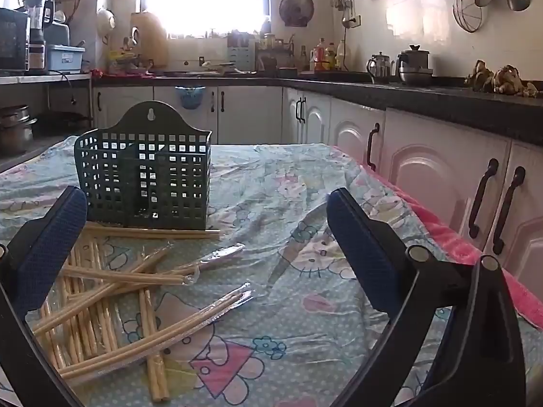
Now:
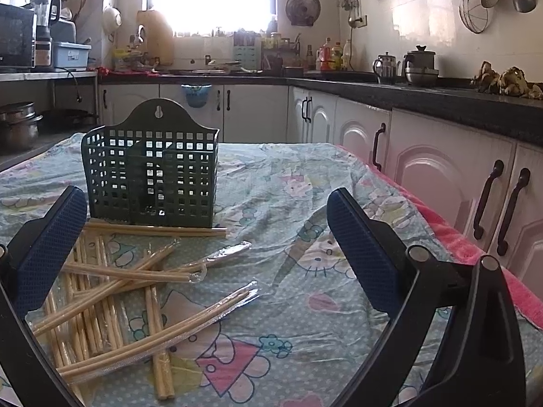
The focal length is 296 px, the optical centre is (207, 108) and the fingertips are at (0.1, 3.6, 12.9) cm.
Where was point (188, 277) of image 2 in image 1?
[181, 279]
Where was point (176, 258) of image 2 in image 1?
[170, 260]
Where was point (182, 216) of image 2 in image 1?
[176, 219]
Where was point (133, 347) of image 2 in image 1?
[128, 349]
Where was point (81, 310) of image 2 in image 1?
[75, 313]
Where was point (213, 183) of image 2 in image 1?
[206, 185]
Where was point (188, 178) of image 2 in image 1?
[181, 180]
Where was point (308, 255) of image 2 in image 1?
[301, 256]
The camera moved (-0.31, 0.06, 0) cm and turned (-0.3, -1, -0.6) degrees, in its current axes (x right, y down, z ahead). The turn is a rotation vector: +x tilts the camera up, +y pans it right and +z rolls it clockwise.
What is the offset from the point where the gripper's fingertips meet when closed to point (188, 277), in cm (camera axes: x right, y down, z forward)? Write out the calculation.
Match in image 1: (181, 279)
Lens distortion: too large to triangulate
Estimated depth ≈ 22.4 cm
Right of the camera ≈ -1.7 cm
Down from the camera ≈ 14.5 cm
Offset = (right, down, depth) − fingertips = (-1.7, 14.5, 22.4) − (0.1, 3.6, 12.9) = (-1.8, 10.9, 9.5) cm
If I closed now, would that point be between the fingertips? no
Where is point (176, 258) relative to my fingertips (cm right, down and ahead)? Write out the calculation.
Match in image 1: (170, 260)
Lens distortion: too large to triangulate
Estimated depth ≈ 29.2 cm
Right of the camera ≈ -3.4 cm
Down from the camera ≈ 16.3 cm
Offset = (right, down, depth) − fingertips = (-3.4, 16.3, 29.2) − (0.1, 3.6, 12.9) = (-3.5, 12.7, 16.3) cm
If I closed now, would that point be between the fingertips? no
